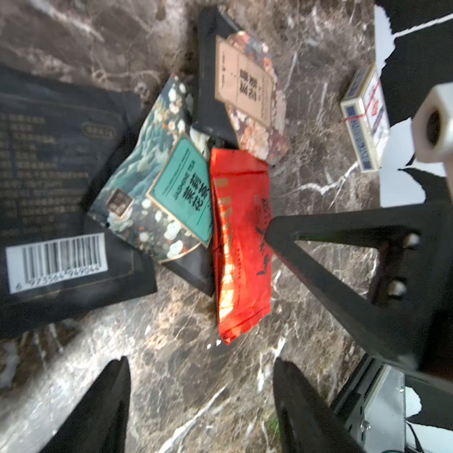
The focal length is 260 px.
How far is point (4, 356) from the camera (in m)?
0.095
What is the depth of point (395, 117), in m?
0.395
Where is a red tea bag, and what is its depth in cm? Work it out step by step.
Pixel: (239, 173)
Edge pixels: (239, 150), (245, 331)
Size in pixels = sqrt((245 - 239)^2 + (331 - 150)^2) = 181 px
Real size ≈ 10.7 cm
Depth = focal length * real size / size in pixels = 260 * 10.7 / 181 = 15.4 cm
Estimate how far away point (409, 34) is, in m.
0.362
